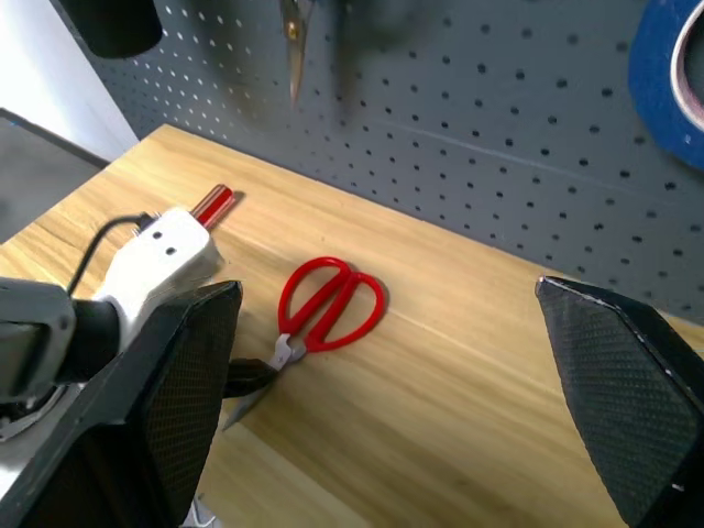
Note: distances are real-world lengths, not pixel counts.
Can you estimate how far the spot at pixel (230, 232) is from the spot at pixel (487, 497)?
33.2 cm.
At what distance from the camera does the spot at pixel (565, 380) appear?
9.1 cm.
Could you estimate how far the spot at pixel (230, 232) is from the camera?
45.5 cm.
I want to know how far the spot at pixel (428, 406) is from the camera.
31.3 cm.
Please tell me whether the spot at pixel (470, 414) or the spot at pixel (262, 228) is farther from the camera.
The spot at pixel (262, 228).
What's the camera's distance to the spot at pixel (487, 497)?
27.1 cm.
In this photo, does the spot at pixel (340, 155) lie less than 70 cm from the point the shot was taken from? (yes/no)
Yes.
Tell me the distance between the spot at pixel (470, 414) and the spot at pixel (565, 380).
23.3 cm.
